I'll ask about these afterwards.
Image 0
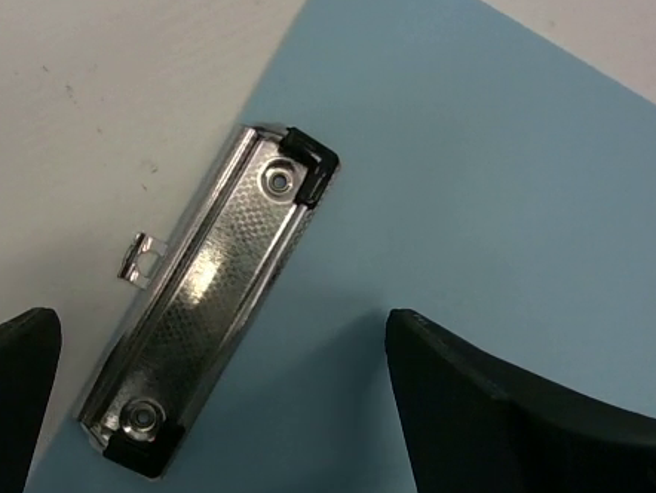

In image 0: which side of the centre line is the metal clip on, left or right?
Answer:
Left
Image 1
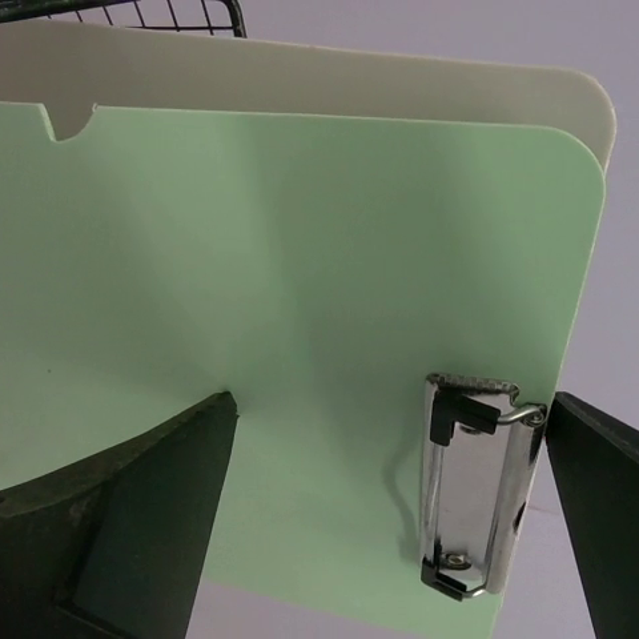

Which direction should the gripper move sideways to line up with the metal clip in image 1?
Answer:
Right
